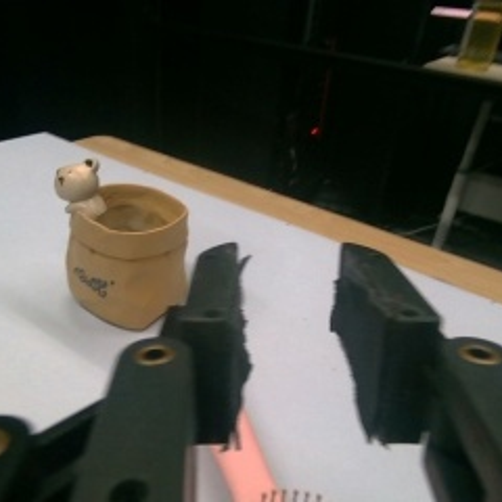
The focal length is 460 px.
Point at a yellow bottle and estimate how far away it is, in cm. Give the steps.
Location: (484, 32)
Endpoints: (464, 27), (500, 39)
Size in the image = √((500 − 464)² + (39 − 27)²) = 38 px
Actual size ≈ 8.7 cm
Distance = focal length × actual size / size in the image = 460 × 8.7 / 38 = 105.3 cm
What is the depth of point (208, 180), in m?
0.58
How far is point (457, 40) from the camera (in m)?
1.38
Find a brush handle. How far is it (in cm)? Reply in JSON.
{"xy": [243, 461], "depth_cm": 21.1}
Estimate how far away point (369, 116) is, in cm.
167.5
